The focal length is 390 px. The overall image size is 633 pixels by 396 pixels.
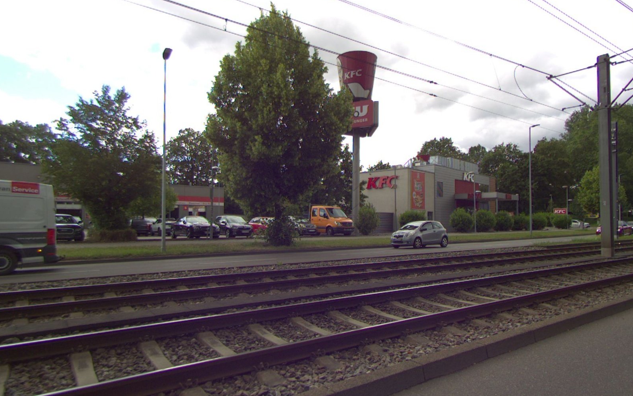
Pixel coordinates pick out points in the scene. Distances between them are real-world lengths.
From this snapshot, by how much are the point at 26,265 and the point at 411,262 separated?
1101 cm

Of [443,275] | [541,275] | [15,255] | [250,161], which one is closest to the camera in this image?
[443,275]

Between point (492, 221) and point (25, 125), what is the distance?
3222 inches

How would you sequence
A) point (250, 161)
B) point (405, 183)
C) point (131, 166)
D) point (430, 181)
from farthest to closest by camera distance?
1. point (430, 181)
2. point (405, 183)
3. point (131, 166)
4. point (250, 161)

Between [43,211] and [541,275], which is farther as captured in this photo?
[43,211]

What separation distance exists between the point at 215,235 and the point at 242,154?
6.75 meters

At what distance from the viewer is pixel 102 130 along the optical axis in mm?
20012

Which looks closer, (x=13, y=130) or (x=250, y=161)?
(x=250, y=161)

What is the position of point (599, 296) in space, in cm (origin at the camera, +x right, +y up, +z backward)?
(486, -162, -672)

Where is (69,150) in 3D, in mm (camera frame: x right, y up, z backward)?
(-12450, 2305, -19615)

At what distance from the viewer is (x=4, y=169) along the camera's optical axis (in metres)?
47.9

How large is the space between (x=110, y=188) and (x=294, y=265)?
14.6m

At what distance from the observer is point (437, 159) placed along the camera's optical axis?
51424 mm

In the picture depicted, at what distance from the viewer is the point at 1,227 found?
10.3 meters

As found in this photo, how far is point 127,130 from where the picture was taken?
20397 millimetres

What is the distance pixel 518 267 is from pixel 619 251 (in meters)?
7.98

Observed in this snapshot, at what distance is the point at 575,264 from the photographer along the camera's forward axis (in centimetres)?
1123

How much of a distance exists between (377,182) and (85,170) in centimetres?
3143

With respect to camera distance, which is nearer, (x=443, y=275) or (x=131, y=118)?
(x=443, y=275)

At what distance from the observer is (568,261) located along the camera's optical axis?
39.7 feet

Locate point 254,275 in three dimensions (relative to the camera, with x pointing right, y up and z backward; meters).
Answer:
(-1.46, -1.76, -9.11)

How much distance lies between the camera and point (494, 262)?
12078mm

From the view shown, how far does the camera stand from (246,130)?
18.2 metres
